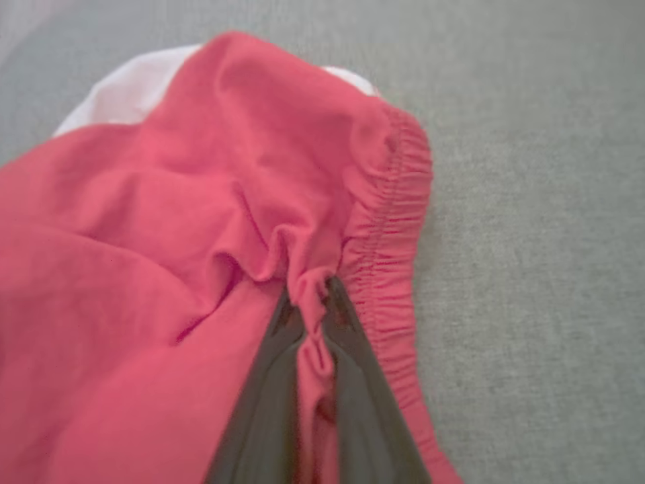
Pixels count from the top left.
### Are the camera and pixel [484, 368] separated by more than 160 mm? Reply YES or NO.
NO

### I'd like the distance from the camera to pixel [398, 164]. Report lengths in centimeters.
Depth: 10.2 cm.

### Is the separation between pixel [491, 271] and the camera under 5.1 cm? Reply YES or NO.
NO

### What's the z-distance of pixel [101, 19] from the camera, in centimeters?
I'd estimate 19.9 cm.

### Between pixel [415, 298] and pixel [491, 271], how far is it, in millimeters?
My estimate is 29 mm.

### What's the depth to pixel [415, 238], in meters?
That's 0.106 m.

